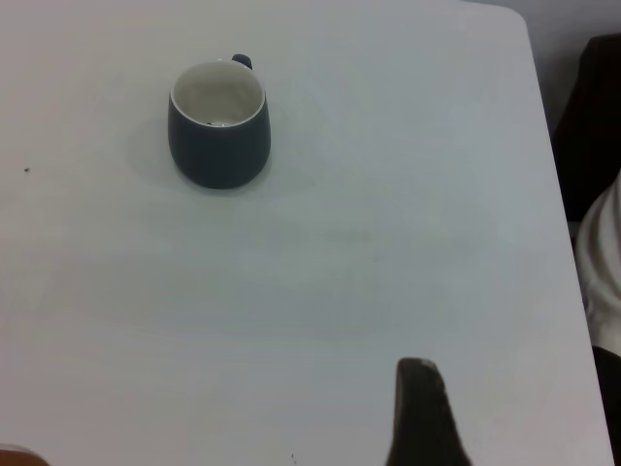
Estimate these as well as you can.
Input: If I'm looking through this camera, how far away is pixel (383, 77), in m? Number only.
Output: 0.645
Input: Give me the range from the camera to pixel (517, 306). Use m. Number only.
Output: 0.519
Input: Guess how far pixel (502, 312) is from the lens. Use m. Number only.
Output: 0.514
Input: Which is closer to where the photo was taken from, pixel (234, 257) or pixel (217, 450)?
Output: pixel (217, 450)
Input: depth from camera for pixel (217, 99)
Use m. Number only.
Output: 0.545
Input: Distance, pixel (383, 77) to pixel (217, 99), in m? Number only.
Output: 0.200
